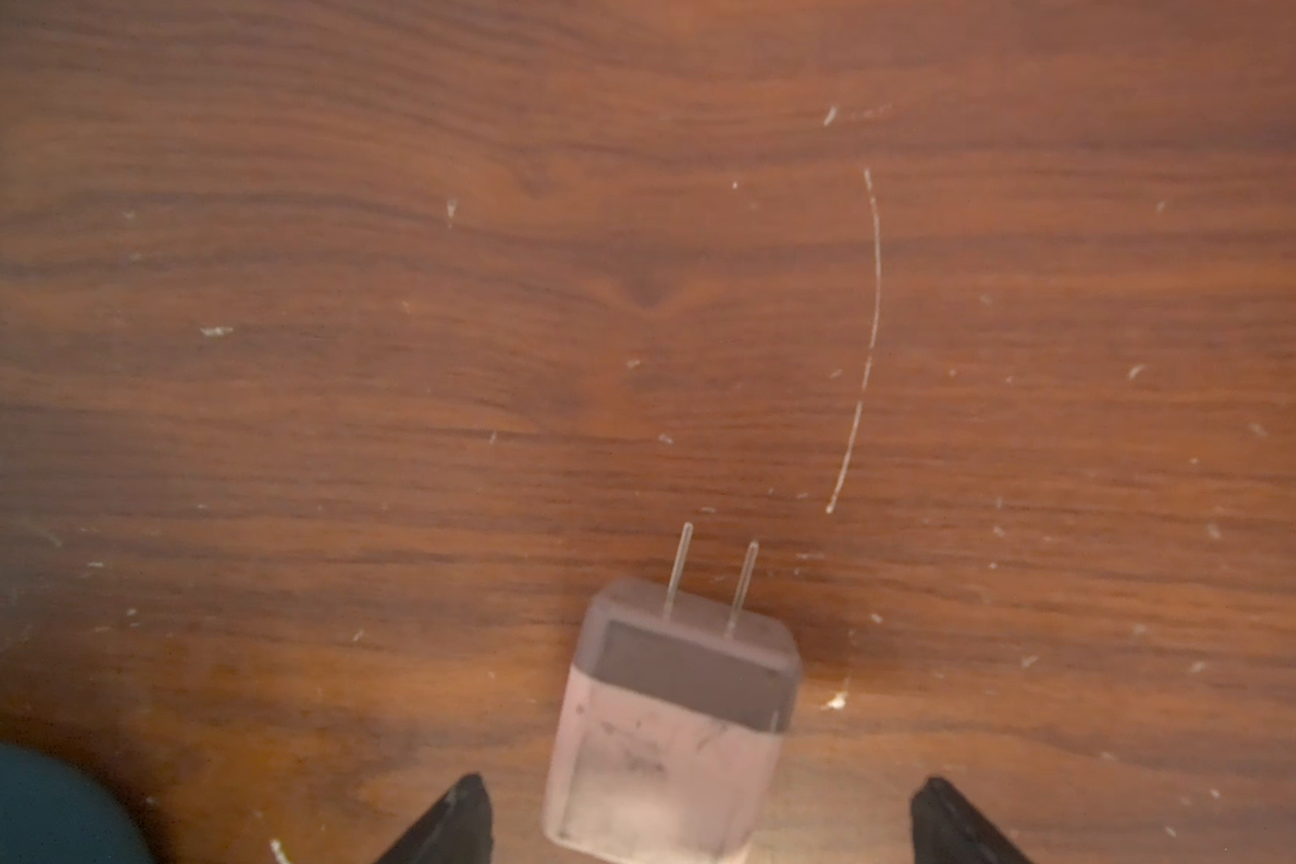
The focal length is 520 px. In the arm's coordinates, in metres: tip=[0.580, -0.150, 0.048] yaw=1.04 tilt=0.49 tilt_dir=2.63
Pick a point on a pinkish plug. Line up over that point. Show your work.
Pinkish plug: pixel (670, 727)
Spot straight below the gripper: (694, 768)
Error right in the image ≈ -0.005 m
Error up in the image ≈ 0.008 m
Image right, in the arm's axes = (cos(yaw), sin(yaw)) = (cos(1.04), sin(1.04)) = (0.506, 0.862)
Image up, in the arm's axes = (-sin(yaw), cos(yaw)) = (-0.862, 0.506)
Move = error right × image right + error up × image up = -0.005 × (0.506, 0.862) + 0.008 × (-0.862, 0.506) = (-0.009, 0.000) m
Target = tip + move = (0.580, -0.150) + (-0.009, 0.000) = (0.571, -0.150) m
Distance to move = √((-0.009)² + 0.000²) = 0.009 m
Lined up already (within 0.02 m)? 0.009 < 0.02, so yes
